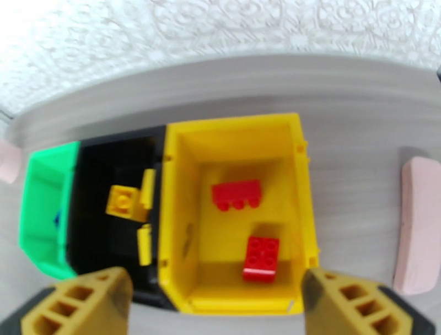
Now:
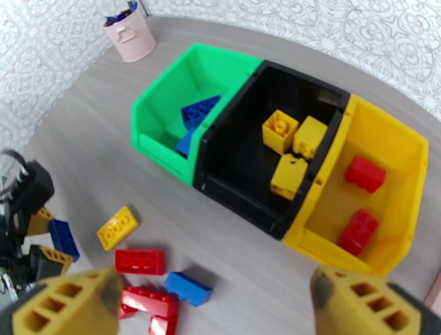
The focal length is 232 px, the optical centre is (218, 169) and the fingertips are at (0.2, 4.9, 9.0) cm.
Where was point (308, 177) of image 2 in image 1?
[154, 262]
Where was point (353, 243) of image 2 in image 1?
[261, 274]
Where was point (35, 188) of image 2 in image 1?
out of view
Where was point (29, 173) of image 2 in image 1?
out of view
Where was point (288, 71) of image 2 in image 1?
[100, 142]
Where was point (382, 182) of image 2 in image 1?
[260, 194]
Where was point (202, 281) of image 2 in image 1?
out of view
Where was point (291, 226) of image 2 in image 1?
[174, 302]
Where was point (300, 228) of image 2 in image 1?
[183, 302]
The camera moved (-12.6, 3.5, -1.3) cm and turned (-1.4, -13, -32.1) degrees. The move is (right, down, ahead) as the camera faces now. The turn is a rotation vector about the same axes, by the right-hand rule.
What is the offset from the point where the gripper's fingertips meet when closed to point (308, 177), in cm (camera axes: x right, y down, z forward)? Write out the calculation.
In image 1: (154, 262)
Lens distortion: too large to triangulate
Estimated depth ≈ 19.8 cm
Right of the camera ≈ 8.2 cm
Down from the camera ≈ 0.7 cm
Offset = (right, down, depth) - fingertips = (8.2, 0.7, 19.8) - (0.2, 4.9, 9.0) = (8.0, -4.2, 10.8) cm
Would the fingertips close on that exact spot? no
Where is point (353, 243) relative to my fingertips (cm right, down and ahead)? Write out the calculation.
In image 1: (261, 274)
Lens distortion: too large to triangulate
Estimated depth ≈ 21.0 cm
Right of the camera ≈ 14.8 cm
Down from the camera ≈ 8.1 cm
Offset = (right, down, depth) - fingertips = (14.8, 8.1, 21.0) - (0.2, 4.9, 9.0) = (14.6, 3.2, 12.0) cm
Would the fingertips close on that exact spot? no
